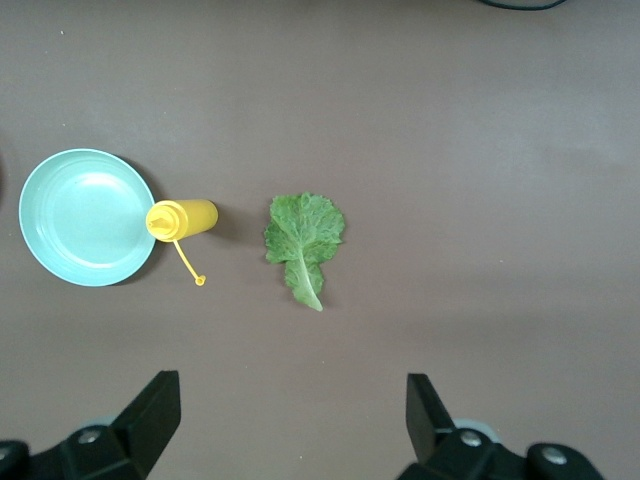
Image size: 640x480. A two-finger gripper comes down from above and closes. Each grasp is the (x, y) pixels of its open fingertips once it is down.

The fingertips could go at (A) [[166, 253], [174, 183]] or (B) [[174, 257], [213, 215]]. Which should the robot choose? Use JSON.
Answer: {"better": "A", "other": "slips"}

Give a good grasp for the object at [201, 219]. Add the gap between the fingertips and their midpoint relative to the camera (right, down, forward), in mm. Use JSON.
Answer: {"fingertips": [[167, 191], [182, 249]], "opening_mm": 69, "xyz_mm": [-173, -25, 453]}

